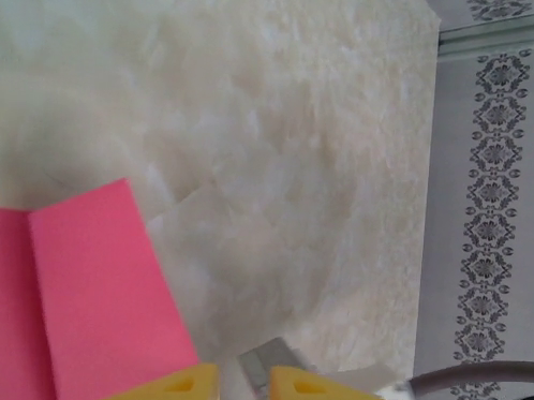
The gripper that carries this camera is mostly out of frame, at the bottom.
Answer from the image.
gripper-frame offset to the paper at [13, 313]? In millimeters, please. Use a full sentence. Shift 85 mm to the left, 22 mm down and 54 mm forward.
